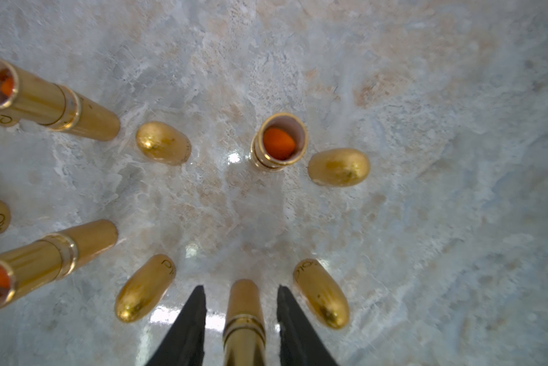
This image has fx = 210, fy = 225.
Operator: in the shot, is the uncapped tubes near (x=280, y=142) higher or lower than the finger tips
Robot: Higher.
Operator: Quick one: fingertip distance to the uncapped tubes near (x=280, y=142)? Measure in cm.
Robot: 7 centimetres.
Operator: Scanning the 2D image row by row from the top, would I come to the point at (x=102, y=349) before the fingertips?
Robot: No.
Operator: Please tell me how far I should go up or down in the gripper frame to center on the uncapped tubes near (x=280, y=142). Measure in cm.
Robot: Up 6 centimetres.
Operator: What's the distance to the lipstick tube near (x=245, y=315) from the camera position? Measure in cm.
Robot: 10 centimetres.
